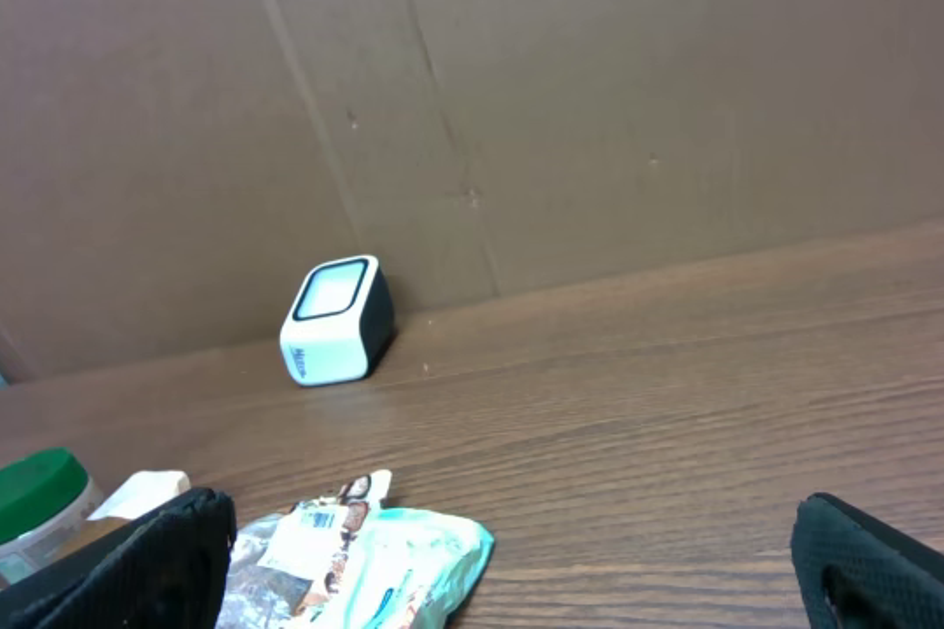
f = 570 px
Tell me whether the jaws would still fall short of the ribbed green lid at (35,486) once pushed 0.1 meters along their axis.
yep
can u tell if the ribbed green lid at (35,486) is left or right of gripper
left
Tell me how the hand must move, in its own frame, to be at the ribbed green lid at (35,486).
left: 0.315 meters, down: 0.181 meters, forward: 0.208 meters
